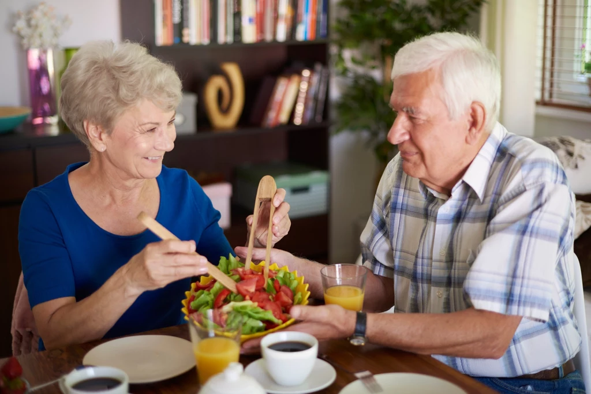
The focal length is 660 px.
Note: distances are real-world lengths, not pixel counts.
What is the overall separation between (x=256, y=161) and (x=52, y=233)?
7.88ft

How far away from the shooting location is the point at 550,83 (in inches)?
134

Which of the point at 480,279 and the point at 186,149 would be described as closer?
the point at 480,279

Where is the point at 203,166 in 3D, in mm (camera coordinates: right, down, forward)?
(-533, -177, 3830)

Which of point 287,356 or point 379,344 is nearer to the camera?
point 287,356

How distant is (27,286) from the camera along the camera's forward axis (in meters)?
1.57

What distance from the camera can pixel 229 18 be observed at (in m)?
3.40

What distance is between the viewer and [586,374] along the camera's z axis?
162 cm

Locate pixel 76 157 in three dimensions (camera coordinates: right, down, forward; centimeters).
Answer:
(-101, -18, 304)

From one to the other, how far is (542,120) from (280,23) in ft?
4.79

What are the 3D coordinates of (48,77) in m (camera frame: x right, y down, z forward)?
(-1.18, -0.57, 3.14)

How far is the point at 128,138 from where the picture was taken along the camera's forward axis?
1702 millimetres

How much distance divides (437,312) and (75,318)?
2.74ft

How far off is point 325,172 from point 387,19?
910 millimetres

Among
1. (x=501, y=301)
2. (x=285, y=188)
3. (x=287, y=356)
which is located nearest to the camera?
(x=287, y=356)

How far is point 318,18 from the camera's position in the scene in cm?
365

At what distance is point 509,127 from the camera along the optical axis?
3221 millimetres

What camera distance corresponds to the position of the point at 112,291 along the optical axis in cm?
144

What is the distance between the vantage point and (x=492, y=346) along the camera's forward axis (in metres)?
1.37

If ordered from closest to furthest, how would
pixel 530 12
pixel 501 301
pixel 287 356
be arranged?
1. pixel 287 356
2. pixel 501 301
3. pixel 530 12

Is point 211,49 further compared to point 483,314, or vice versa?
point 211,49

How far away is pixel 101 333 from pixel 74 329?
0.06 meters

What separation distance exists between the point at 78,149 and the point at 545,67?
7.72 ft
